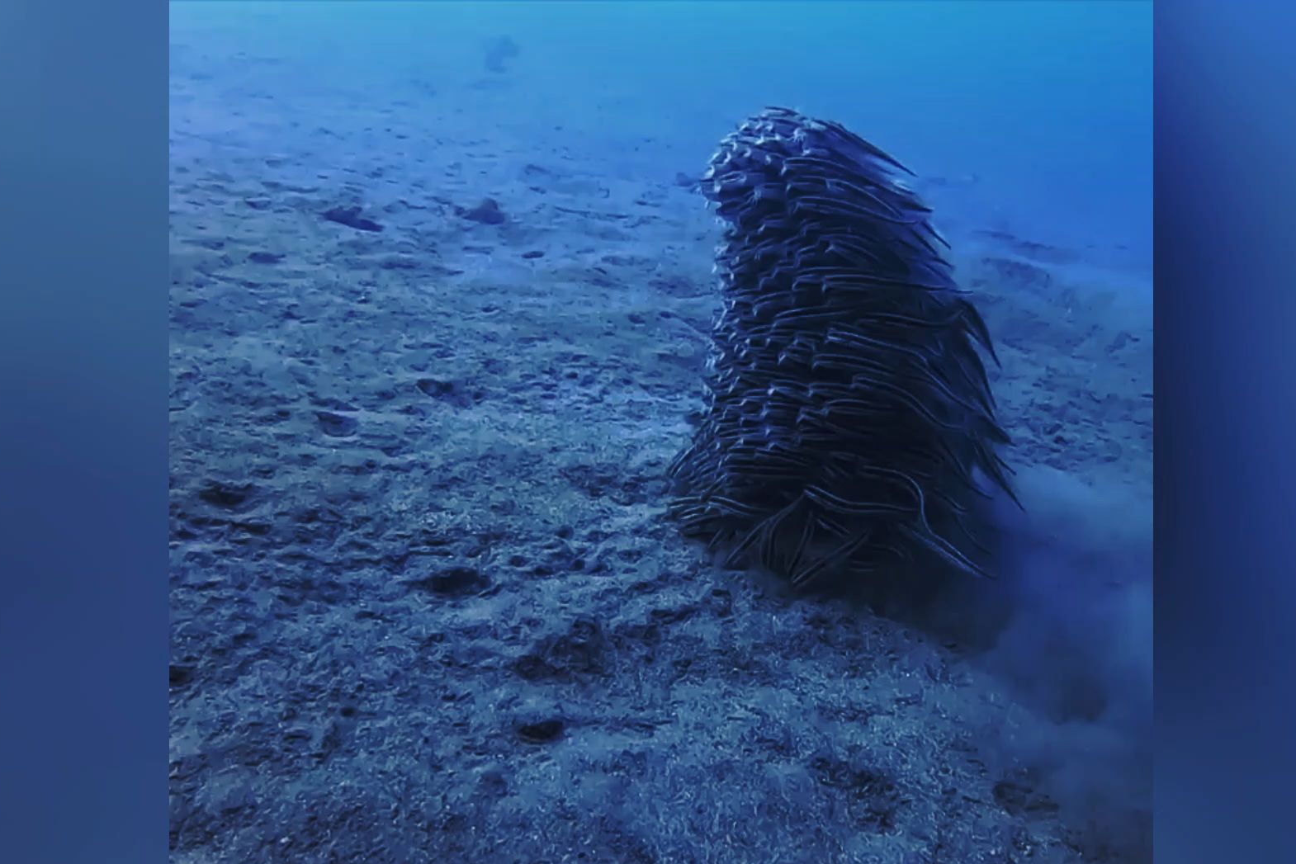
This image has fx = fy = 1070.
Input: What distance is the dense fish ball seen at (836, 365) from the camera at? (Unit: m) Number only.
Output: 2.11
Input: Say whether the surface at (198, 502) is located less than 1.5 m from the camera that shot this. Yes or no?
Output: No
Input: If I drew a straight line from the dense fish ball seen at (836, 365) to the surface at (854, 436), how long would it be? (Unit: m) Number only.
Output: 0.14
Input: What depth would a depth sensor at the camera report for the surface at (669, 416)? (Unit: m) Number only.
Output: 2.20
Input: Estimate depth: the surface at (854, 436). (Unit: m) Number only.
Output: 2.11
Input: What distance separates the surface at (322, 757) from the camera? (Unit: m) Number only.
Output: 2.01
